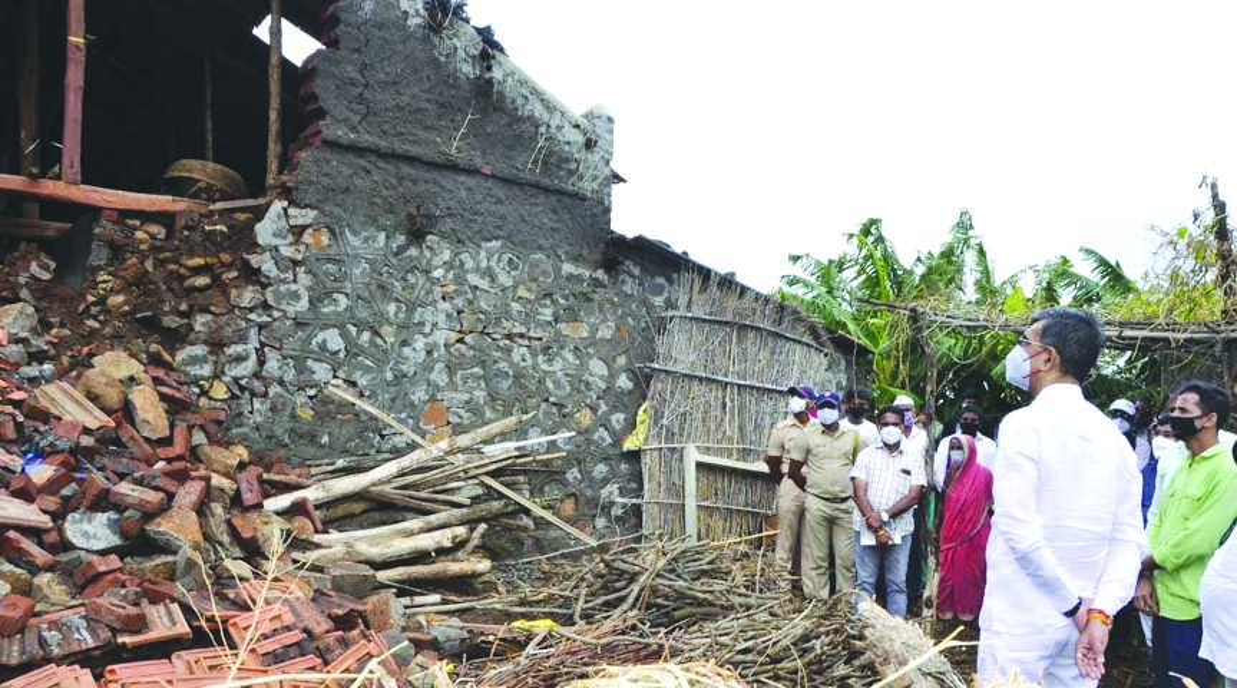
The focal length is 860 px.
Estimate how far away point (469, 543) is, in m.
6.656
